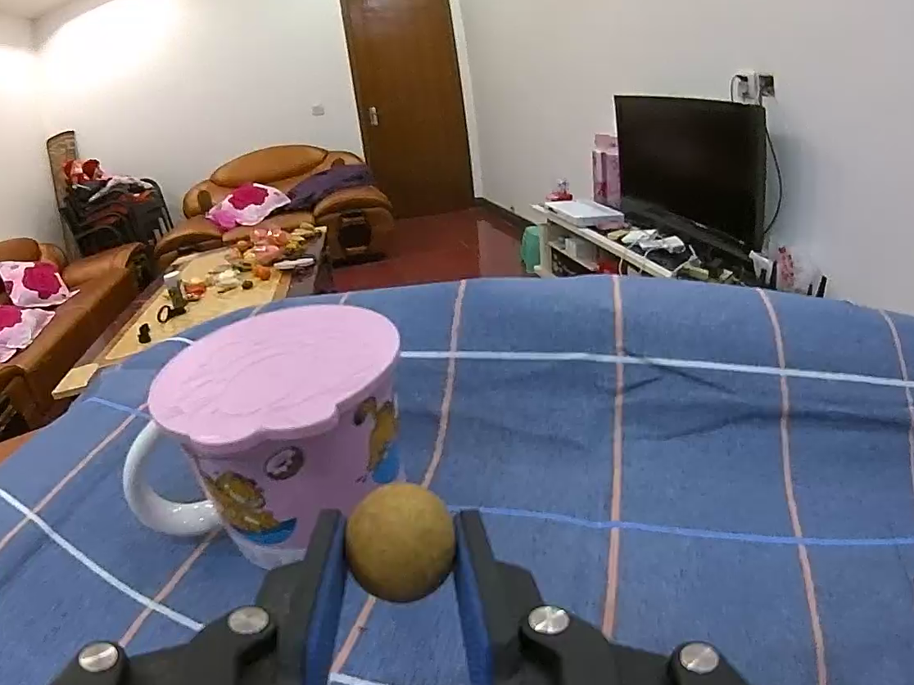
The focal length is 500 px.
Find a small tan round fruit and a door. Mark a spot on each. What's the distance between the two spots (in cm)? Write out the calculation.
Small tan round fruit: pixel (401, 545), depth ~ 10.2 cm
Door: pixel (409, 103), depth ~ 362.8 cm
Gap in the image plane ~ 248.4 cm
Depth gap = 362.8 - 10.2 = 352.6 cm
Distance = sqrt(gap in the image plane**2 + depth gap**2) = sqrt(248.4**2 + 352.6**2) = 431.3 cm
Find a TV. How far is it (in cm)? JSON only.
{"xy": [692, 168], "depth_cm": 132.6}
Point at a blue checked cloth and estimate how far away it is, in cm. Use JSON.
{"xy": [659, 430], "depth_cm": 22.1}
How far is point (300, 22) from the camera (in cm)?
312.4
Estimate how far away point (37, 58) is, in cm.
270.2
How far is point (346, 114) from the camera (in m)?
3.58
